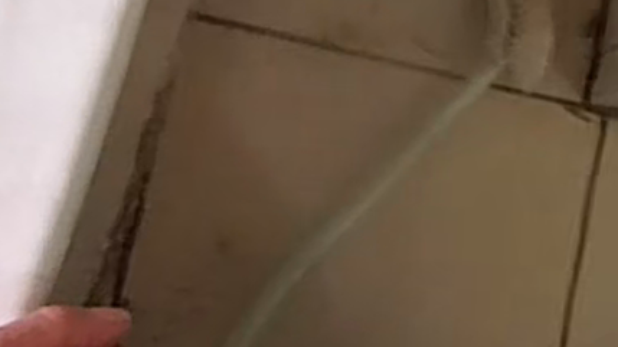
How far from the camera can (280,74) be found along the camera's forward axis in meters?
0.779

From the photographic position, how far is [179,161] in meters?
0.760

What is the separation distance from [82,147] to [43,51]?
0.037 meters

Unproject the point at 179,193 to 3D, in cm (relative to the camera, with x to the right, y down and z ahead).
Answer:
(-9.5, 1.5, 75.8)

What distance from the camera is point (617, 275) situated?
768 mm

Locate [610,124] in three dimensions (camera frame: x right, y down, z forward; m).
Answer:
(0.229, -0.037, 0.778)

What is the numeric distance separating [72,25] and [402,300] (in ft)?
1.514

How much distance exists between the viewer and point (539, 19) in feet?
2.461

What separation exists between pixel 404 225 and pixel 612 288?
0.163 meters

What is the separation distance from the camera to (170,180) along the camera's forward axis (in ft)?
2.489

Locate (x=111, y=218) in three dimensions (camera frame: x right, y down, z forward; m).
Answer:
(-0.143, 0.032, 0.748)

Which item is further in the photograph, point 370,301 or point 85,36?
point 370,301

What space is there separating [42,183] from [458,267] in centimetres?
46.6

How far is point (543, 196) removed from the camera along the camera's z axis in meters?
0.779

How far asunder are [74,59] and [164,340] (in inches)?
16.40

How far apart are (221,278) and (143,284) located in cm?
5.6

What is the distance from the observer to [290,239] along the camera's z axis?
76.8cm

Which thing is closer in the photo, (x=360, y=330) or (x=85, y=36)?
(x=85, y=36)

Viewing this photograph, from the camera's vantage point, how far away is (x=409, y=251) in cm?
77.5

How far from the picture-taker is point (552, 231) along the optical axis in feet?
2.555
